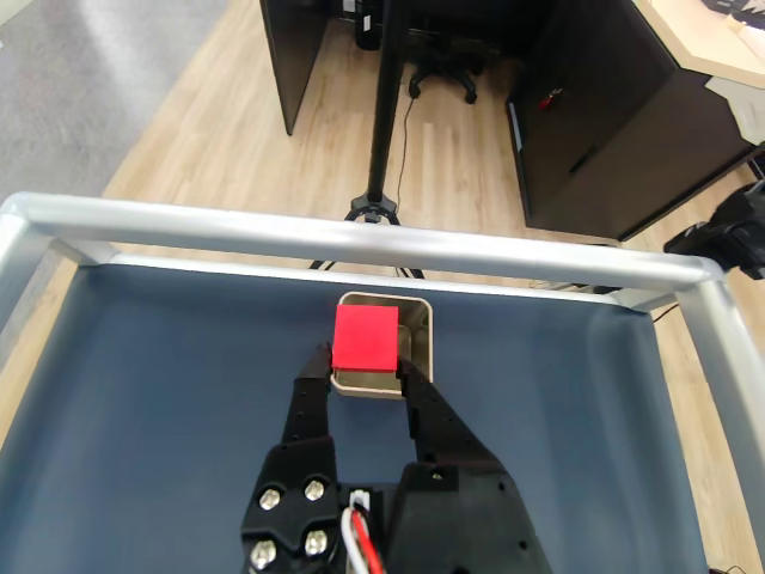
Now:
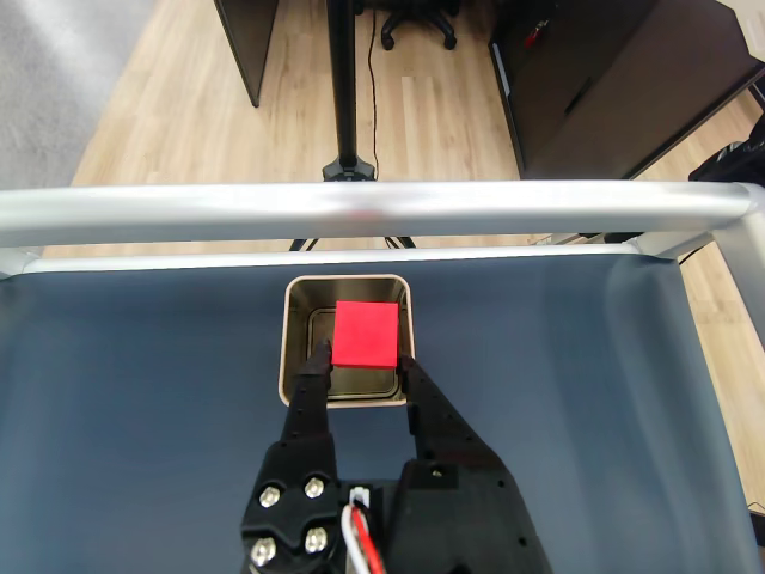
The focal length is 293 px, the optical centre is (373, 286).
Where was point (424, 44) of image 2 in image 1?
[447, 97]
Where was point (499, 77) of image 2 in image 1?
[512, 132]
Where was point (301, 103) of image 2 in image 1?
[331, 136]
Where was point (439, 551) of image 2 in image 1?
on the gripper
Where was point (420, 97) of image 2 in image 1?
[439, 143]
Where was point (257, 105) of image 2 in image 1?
[291, 134]
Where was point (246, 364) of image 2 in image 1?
[284, 360]
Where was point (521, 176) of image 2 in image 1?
[526, 223]
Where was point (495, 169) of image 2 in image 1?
[503, 213]
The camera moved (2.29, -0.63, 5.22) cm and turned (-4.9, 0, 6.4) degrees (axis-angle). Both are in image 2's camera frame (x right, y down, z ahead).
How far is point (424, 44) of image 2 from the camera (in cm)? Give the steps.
In image 1: (447, 97)
Lens distortion: small
Corrected for the turn = (447, 97) rotated by (4.9, 0, -6.4) degrees = (427, 52)
Parallax in y = 52 - 44 = 8 px, too small to triangulate
Depth ≈ 139.4 cm
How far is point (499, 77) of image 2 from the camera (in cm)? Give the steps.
In image 1: (512, 132)
Lens distortion: small
Corrected for the turn = (512, 132) rotated by (4.9, 0, -6.4) degrees = (499, 83)
Parallax in y = 83 - 77 = 6 px, too small to triangulate
Depth ≈ 131.1 cm
